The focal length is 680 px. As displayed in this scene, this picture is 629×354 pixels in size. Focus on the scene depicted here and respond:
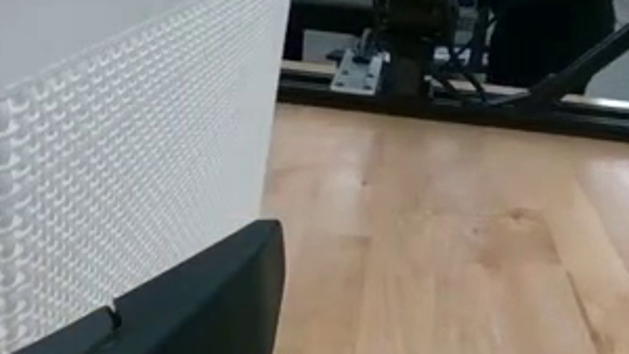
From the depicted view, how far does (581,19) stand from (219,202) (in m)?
0.65

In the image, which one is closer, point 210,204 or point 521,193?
point 210,204

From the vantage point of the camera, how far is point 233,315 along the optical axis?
88 mm

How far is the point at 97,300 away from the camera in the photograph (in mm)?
217

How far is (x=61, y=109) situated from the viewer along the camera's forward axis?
0.17 m

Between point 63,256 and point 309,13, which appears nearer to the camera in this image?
point 63,256

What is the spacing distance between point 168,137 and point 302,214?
29.1 centimetres

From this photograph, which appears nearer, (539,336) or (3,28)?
(3,28)

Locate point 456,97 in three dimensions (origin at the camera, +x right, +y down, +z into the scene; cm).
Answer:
(16.5, -9.2, 77.2)

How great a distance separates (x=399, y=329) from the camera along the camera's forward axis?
1.343 ft

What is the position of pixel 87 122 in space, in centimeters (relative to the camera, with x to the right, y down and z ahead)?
(-5.8, -1.4, 18.4)

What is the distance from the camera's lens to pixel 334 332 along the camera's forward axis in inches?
15.96

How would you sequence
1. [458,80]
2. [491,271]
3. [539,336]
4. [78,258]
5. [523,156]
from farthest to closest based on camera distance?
[458,80], [523,156], [491,271], [539,336], [78,258]

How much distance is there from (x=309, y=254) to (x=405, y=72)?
0.35 metres

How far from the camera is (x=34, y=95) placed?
0.507 feet

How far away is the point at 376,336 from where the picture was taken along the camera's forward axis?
1.328ft

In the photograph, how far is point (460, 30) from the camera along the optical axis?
31.53 inches

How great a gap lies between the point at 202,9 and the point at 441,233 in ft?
1.04

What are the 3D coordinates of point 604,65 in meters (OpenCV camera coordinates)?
(0.326, -0.124, 0.719)

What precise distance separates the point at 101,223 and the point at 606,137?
2.197 ft

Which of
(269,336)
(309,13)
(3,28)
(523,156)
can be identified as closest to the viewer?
(269,336)

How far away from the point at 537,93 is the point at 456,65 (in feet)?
0.33

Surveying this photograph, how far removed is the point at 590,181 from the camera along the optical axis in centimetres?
62.7
